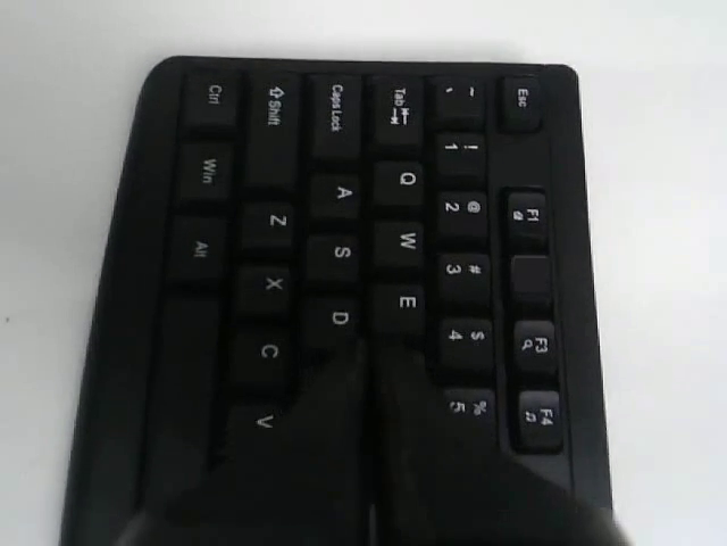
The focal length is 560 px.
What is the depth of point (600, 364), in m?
0.160
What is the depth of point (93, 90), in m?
0.191
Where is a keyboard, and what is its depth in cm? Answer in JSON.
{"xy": [311, 205], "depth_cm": 16.5}
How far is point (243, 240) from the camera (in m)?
0.162
